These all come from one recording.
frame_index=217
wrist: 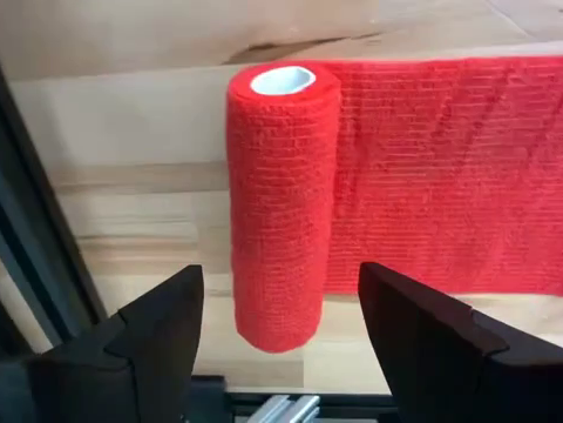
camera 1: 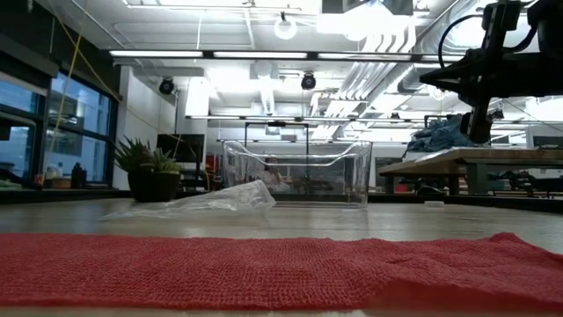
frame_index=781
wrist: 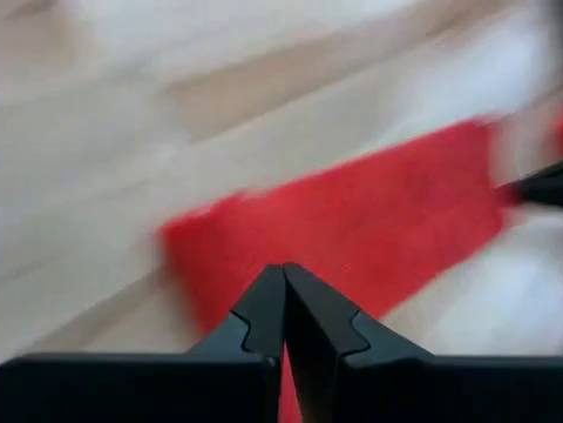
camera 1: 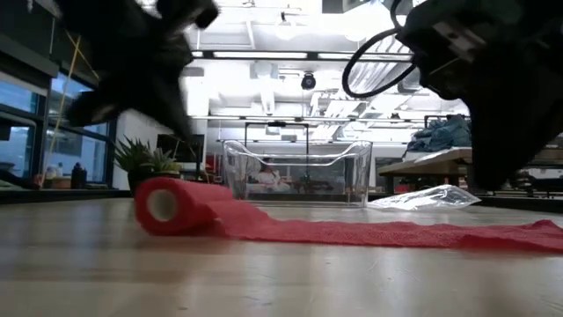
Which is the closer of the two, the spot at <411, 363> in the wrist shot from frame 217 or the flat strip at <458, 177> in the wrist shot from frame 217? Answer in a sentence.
Of the two, the spot at <411, 363> in the wrist shot from frame 217 and the flat strip at <458, 177> in the wrist shot from frame 217, the one nearest the camera is the spot at <411, 363> in the wrist shot from frame 217.
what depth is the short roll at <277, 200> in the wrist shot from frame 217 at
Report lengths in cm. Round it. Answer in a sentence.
The short roll at <277, 200> in the wrist shot from frame 217 is at a depth of 11 cm.
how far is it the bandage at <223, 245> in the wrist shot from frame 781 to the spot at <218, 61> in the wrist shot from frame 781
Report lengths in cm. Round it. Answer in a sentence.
In the real scene, the bandage at <223, 245> in the wrist shot from frame 781 and the spot at <218, 61> in the wrist shot from frame 781 are separated by 10 cm, point to point.
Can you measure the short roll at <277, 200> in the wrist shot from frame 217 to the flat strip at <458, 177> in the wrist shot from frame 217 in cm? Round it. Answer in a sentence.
The Euclidean distance from the short roll at <277, 200> in the wrist shot from frame 217 to the flat strip at <458, 177> in the wrist shot from frame 217 measures 8 cm.
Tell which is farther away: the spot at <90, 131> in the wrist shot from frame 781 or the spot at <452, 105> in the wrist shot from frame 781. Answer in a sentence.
Of the spot at <90, 131> in the wrist shot from frame 781 and the spot at <452, 105> in the wrist shot from frame 781, the one farther from the camera is the spot at <452, 105> in the wrist shot from frame 781.
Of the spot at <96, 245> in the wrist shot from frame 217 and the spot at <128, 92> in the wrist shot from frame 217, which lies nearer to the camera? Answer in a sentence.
Between the spot at <96, 245> in the wrist shot from frame 217 and the spot at <128, 92> in the wrist shot from frame 217, the lens is nearest to the spot at <128, 92> in the wrist shot from frame 217.
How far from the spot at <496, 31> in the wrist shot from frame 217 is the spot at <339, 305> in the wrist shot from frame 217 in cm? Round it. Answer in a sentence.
The 3D distance between the spot at <339, 305> in the wrist shot from frame 217 and the spot at <496, 31> in the wrist shot from frame 217 comes to 13 cm.
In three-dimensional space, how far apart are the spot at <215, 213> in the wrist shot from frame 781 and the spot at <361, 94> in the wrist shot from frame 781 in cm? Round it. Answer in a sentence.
The Euclidean distance from the spot at <215, 213> in the wrist shot from frame 781 to the spot at <361, 94> in the wrist shot from frame 781 measures 13 cm.
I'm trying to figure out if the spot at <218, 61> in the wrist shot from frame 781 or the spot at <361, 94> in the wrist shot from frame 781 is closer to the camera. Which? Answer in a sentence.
Of the spot at <218, 61> in the wrist shot from frame 781 and the spot at <361, 94> in the wrist shot from frame 781, nearest the camera position is the spot at <218, 61> in the wrist shot from frame 781.
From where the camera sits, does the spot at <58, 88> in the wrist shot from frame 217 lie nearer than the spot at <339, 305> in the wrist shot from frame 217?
Yes.
